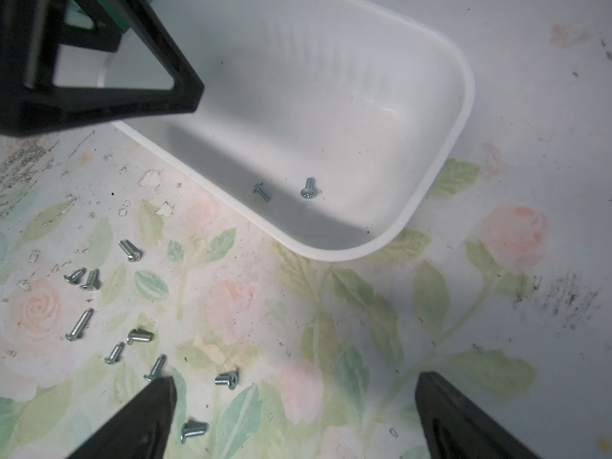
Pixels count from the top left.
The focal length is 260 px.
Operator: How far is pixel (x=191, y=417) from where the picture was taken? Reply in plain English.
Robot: Depth: 18.5 cm.
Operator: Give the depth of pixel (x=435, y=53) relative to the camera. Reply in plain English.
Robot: Close to 18.4 cm.
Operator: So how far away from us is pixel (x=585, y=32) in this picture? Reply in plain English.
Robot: That's 25.4 cm.
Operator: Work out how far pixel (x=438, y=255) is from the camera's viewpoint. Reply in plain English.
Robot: The depth is 20.8 cm.
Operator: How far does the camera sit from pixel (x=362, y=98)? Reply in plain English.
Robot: About 24.8 cm.
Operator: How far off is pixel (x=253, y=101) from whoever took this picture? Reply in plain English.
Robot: It's about 25.4 cm away.
